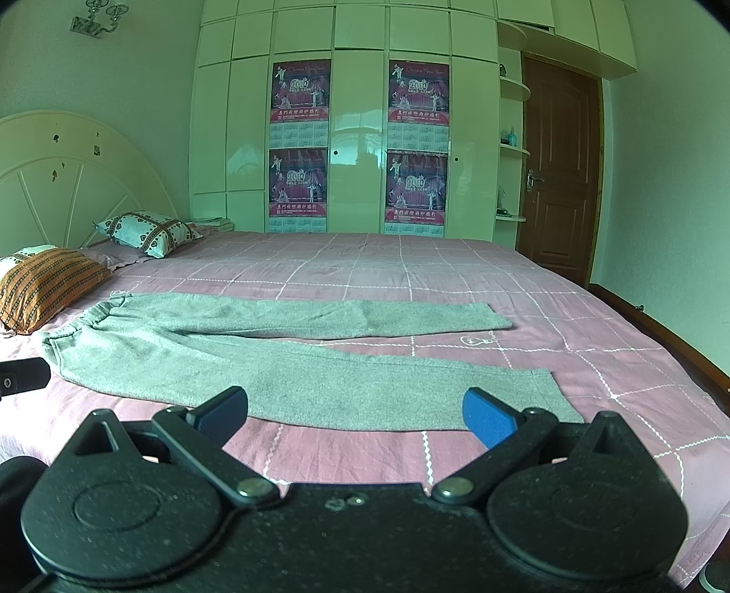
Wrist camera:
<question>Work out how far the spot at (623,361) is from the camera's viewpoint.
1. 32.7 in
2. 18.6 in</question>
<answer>2</answer>
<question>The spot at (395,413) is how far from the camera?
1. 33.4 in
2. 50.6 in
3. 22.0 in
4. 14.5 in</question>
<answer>4</answer>
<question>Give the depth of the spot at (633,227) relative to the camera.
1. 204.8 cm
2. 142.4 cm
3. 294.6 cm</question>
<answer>1</answer>
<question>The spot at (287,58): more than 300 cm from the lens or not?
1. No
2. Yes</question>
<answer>1</answer>
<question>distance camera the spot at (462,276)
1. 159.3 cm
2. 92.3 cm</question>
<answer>2</answer>
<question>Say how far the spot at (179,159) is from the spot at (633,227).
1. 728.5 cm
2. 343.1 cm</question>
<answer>2</answer>
